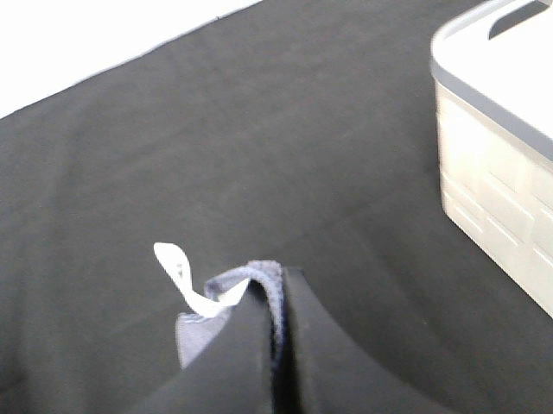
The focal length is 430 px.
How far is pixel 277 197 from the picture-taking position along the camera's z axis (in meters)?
0.57

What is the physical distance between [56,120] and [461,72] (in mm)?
755

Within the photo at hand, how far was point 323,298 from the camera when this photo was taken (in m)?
0.46

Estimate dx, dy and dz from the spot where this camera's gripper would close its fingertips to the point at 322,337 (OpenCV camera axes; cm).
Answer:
(0.9, -0.3, -3.9)

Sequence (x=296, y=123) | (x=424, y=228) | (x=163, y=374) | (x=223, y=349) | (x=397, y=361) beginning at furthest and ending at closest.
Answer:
(x=296, y=123) → (x=424, y=228) → (x=163, y=374) → (x=397, y=361) → (x=223, y=349)

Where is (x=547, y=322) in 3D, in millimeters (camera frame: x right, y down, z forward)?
(252, 124, 397)

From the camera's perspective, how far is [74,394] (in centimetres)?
46.2

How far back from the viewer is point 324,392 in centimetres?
6.4

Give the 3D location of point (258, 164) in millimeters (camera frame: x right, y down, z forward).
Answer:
(-23, -35, 621)

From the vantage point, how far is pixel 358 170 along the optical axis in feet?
1.87

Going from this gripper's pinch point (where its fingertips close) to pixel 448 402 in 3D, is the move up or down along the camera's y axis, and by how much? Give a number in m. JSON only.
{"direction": "down", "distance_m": 0.155}

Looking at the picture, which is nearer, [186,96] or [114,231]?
[114,231]

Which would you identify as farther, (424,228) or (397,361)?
(424,228)

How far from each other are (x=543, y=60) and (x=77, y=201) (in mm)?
640

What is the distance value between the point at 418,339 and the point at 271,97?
0.45 meters

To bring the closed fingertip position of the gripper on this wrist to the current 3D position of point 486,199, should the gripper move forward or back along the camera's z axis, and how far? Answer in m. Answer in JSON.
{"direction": "forward", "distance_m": 0.272}

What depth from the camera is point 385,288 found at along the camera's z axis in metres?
0.45

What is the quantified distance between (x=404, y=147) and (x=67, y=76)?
0.73m

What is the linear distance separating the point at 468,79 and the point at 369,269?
0.23 meters

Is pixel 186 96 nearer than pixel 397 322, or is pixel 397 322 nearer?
pixel 397 322

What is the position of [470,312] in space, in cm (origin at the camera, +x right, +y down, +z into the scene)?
(19.0, 12.1, 41.9)

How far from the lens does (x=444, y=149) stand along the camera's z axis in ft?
1.37

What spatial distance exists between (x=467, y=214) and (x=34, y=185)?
0.66 metres

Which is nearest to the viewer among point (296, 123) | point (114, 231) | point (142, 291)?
point (142, 291)

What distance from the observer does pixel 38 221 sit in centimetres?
65.5

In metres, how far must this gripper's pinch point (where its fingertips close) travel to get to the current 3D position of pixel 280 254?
0.40

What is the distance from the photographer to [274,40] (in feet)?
2.71
